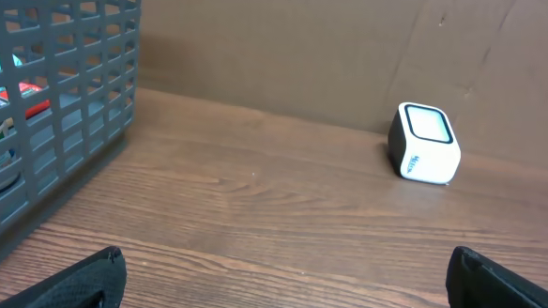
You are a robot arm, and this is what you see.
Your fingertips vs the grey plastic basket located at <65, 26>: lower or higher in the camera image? lower
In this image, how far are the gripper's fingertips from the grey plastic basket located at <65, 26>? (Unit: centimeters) 26.3 centimeters
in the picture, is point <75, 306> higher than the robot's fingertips no
